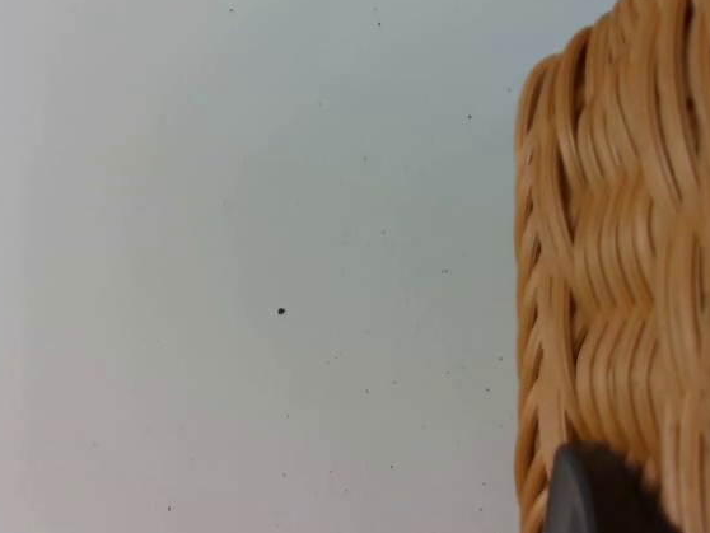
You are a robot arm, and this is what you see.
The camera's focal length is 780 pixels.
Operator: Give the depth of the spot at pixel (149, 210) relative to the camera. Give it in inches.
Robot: Approximately 10 in.
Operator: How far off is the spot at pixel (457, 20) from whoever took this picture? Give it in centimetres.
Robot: The spot at pixel (457, 20) sits about 33 cm away.
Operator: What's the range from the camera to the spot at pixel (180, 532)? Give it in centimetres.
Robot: The spot at pixel (180, 532) sits about 24 cm away.
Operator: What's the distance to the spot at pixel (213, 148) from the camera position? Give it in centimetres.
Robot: About 28 cm.
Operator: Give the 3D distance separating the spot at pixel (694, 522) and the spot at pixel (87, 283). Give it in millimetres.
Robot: Looks like 206 mm.
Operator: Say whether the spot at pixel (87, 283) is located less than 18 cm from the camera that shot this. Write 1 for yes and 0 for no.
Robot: 0
